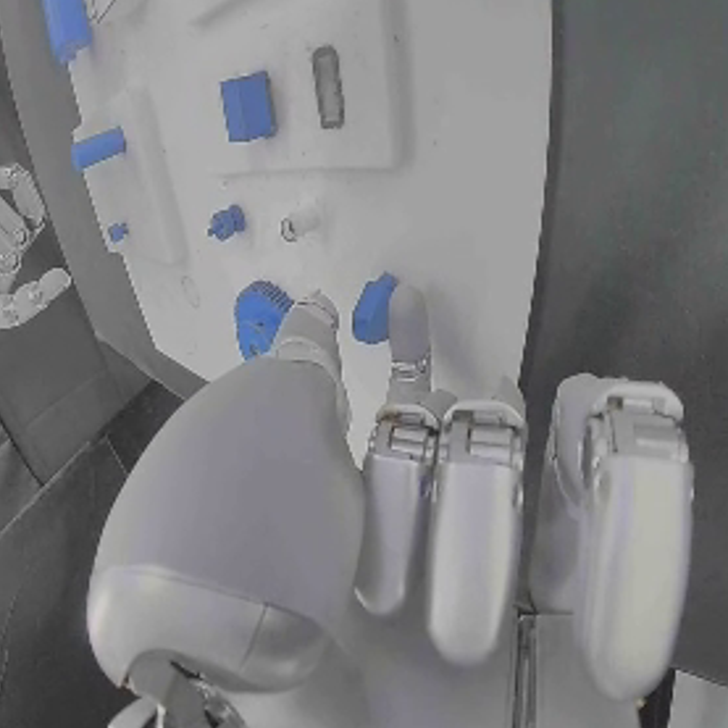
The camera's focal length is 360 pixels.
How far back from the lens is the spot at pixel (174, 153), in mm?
around 193 mm
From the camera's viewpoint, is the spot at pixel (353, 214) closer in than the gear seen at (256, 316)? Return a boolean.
true
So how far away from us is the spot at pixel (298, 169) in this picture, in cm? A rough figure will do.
around 15 cm
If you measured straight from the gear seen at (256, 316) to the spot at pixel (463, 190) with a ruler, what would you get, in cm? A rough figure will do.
around 13 cm
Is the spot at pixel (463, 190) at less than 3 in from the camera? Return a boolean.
false
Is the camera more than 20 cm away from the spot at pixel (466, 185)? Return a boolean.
false
